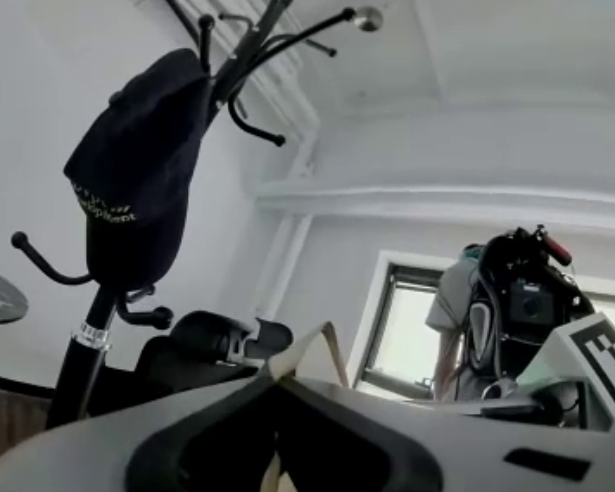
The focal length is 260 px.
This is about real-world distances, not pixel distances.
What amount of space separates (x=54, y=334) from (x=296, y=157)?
2.228m

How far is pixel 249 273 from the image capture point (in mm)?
2104

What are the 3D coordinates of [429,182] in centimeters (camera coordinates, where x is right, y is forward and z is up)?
(75.5, 154.6, 39.2)

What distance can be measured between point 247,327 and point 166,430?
0.967m

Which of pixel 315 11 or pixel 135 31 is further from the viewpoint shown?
pixel 315 11

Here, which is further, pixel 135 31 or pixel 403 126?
pixel 403 126

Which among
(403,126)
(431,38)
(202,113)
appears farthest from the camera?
(403,126)

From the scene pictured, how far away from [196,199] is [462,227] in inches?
77.40

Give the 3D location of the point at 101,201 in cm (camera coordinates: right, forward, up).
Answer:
(-18.5, 19.1, 4.2)

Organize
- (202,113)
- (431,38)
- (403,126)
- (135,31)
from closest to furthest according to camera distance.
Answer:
(202,113) < (135,31) < (431,38) < (403,126)

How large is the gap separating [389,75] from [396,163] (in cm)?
86.0

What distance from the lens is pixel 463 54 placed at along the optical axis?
5.530 ft

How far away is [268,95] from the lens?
1992 mm

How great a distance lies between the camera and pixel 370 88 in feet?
7.596

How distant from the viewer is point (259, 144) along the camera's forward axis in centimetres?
226.8

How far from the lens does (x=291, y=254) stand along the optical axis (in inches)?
81.99

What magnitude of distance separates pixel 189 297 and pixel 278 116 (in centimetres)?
173.8

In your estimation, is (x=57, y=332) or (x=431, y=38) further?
(x=431, y=38)

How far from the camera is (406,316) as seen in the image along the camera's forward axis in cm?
193.5

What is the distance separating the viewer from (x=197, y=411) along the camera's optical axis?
71 millimetres

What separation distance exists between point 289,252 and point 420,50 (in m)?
2.000

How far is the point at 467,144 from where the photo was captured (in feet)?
6.200

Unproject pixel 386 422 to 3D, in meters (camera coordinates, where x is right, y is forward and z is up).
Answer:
(0.026, 0.071, -0.054)
